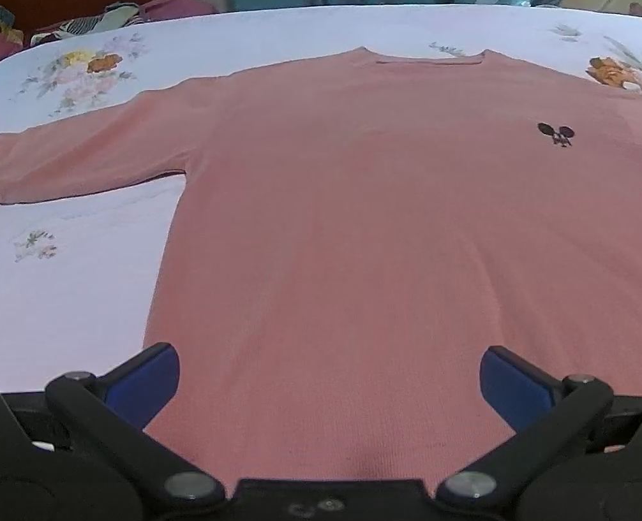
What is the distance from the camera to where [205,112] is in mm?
508

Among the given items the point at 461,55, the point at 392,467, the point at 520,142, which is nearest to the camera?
the point at 392,467

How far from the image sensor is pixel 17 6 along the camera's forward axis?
136.4cm

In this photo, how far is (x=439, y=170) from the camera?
1.386ft

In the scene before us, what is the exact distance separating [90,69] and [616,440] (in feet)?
2.521

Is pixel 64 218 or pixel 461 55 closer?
pixel 64 218

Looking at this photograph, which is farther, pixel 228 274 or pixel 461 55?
pixel 461 55

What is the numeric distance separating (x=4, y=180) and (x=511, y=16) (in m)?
0.778

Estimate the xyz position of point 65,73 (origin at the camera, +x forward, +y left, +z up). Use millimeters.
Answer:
(630, 405, 288)

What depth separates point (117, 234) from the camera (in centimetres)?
38.8

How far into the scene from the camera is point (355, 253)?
14.29 inches

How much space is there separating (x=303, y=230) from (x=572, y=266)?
22.0cm

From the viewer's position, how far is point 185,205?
1.329ft

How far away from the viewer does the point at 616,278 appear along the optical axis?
33.0cm

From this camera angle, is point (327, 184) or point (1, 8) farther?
point (1, 8)

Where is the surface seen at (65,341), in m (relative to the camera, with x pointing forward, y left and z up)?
(0.318, 0.192, -0.063)

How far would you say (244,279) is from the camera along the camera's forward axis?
0.350m

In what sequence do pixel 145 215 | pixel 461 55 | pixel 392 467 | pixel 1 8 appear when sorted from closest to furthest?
1. pixel 392 467
2. pixel 145 215
3. pixel 461 55
4. pixel 1 8

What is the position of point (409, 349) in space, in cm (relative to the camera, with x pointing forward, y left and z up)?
(30.6, -5.8, -5.9)

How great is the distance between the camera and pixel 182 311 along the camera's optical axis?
0.333m

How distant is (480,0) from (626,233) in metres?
1.360

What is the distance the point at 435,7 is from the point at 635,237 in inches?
21.27

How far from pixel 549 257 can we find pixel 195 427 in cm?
28.9
